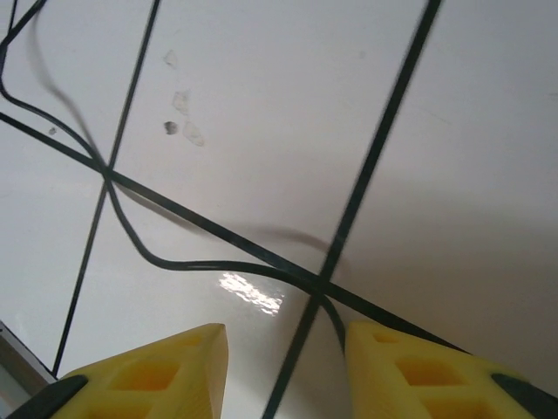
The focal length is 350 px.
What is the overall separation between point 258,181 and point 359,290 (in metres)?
0.045

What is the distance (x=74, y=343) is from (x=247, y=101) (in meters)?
0.130

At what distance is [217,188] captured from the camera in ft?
0.384

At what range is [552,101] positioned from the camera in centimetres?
7.6

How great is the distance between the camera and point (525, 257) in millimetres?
79

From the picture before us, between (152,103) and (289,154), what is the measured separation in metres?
0.063

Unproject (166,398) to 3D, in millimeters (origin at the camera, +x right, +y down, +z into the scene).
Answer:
(-19, 31, 58)

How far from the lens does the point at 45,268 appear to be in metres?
0.161

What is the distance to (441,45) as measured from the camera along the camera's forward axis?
0.087 metres

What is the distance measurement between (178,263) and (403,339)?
0.081 meters

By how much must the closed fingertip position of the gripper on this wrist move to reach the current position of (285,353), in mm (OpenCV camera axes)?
(0, 9, 12)

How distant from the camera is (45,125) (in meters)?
0.162

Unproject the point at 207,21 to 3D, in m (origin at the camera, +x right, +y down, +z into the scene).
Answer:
(-0.025, -0.067, 0.120)

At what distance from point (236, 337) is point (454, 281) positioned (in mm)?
68

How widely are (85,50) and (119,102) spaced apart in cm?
3.4

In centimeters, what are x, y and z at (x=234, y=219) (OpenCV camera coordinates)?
(-1.5, 0.2, 11.4)

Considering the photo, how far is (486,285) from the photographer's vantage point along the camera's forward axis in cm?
8.2

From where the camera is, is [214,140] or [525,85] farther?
[214,140]

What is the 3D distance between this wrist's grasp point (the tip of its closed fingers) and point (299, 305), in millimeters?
13

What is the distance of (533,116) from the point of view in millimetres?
78

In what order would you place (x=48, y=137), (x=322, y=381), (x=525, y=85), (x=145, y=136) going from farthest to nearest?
1. (x=48, y=137)
2. (x=145, y=136)
3. (x=322, y=381)
4. (x=525, y=85)

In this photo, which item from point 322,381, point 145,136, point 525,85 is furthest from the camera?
point 145,136

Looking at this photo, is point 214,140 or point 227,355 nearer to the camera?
point 227,355

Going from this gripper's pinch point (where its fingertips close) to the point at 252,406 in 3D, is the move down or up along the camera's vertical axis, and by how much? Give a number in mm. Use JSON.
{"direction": "down", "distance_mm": 28}

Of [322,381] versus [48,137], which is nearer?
[322,381]

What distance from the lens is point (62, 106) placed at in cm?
15.6

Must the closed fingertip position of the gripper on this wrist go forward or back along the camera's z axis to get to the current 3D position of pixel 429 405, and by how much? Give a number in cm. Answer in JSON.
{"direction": "back", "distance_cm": 3.5}
